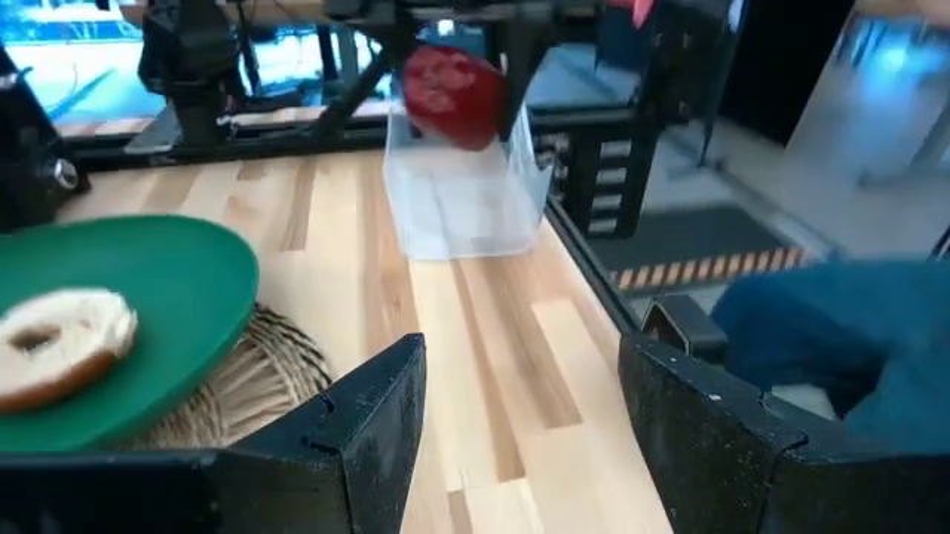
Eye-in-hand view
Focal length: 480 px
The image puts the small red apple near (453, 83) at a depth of 28cm.
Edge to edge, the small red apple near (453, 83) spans 6cm.
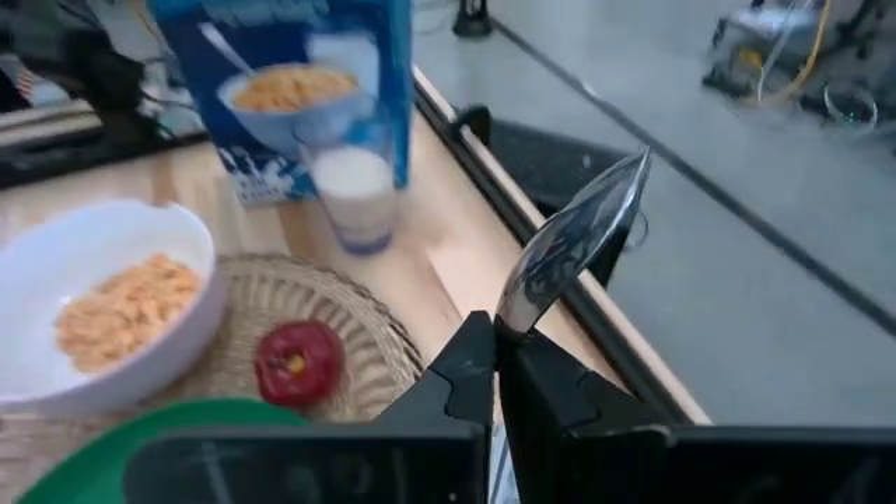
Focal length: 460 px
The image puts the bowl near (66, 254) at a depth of 39cm.
